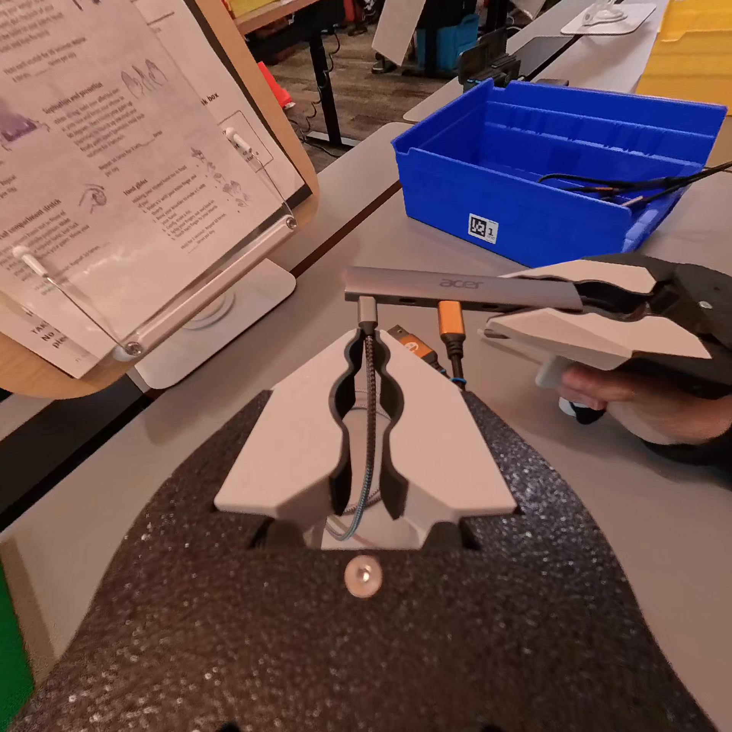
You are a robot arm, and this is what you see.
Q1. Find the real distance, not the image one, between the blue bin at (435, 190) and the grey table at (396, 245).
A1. 8.4 cm

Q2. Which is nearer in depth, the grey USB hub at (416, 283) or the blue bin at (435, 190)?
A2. The grey USB hub

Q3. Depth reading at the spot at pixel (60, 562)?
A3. 27.4 cm

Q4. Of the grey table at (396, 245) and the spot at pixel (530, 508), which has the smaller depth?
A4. The spot at pixel (530, 508)

